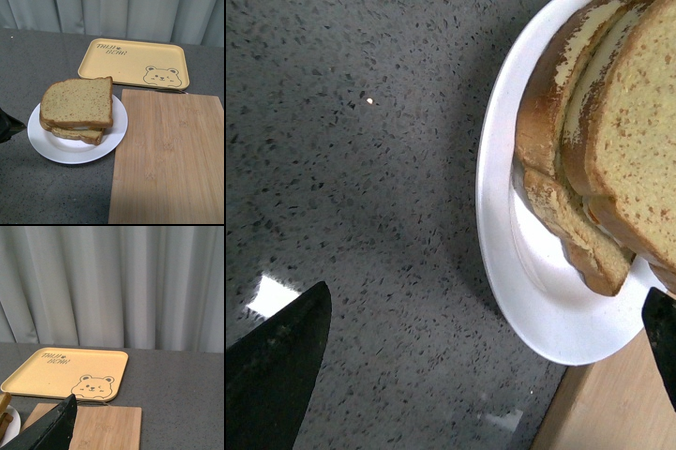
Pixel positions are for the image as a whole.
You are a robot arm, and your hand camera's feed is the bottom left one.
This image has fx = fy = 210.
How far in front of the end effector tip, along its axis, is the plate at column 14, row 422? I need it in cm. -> 21.0 cm.
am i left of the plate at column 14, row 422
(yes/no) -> No.
